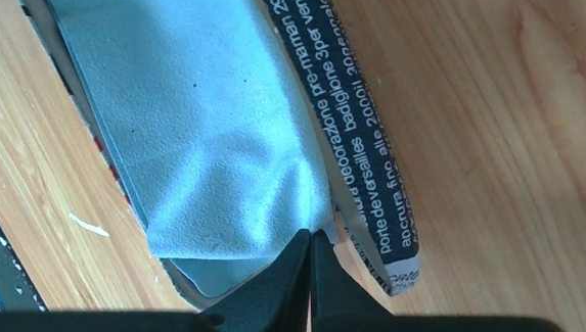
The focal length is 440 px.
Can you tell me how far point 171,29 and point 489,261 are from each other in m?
0.129

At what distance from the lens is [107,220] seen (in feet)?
0.822

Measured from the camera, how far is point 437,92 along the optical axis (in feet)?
0.425

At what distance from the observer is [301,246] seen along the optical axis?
124 millimetres

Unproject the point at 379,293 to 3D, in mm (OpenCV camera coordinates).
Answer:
(33, 49, 164)

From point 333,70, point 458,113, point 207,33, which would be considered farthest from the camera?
point 207,33

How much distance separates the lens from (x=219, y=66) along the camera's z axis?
14.9 centimetres

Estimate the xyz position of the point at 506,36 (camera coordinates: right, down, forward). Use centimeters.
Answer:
(5.7, -3.5, 11.5)

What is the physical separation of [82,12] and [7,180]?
0.198 metres

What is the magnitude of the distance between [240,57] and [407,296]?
0.103 m

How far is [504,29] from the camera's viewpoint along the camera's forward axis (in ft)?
0.375

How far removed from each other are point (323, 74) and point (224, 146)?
65 mm

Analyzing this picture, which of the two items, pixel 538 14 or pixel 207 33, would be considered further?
pixel 207 33

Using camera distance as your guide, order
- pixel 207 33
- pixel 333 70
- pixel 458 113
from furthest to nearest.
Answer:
pixel 207 33 → pixel 458 113 → pixel 333 70

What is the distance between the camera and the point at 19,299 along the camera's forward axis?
0.358m

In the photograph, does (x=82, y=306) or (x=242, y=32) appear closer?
(x=242, y=32)

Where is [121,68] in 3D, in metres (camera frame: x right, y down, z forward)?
(-0.056, -0.032, 0.150)

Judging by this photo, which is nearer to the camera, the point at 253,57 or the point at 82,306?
the point at 253,57

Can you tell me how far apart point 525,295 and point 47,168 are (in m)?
0.257

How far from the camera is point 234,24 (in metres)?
0.145

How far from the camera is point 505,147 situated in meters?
0.123

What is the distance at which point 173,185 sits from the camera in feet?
0.483

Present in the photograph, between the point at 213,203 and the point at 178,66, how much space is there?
0.047 metres
